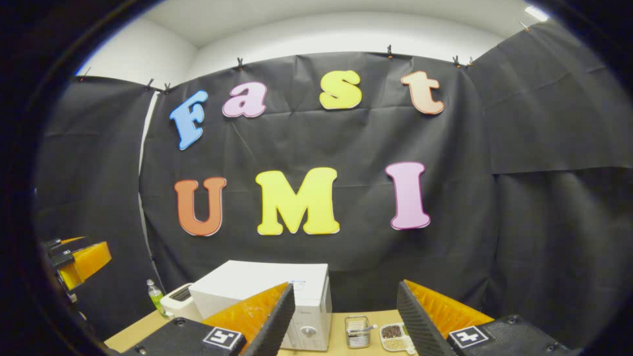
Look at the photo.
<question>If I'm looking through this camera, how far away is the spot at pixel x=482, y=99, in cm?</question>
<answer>72.4 cm</answer>
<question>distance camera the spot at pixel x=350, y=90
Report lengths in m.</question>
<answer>0.924 m</answer>
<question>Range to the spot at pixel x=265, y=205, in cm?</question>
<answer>88.9 cm</answer>
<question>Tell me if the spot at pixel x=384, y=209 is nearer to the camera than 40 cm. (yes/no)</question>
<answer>no</answer>
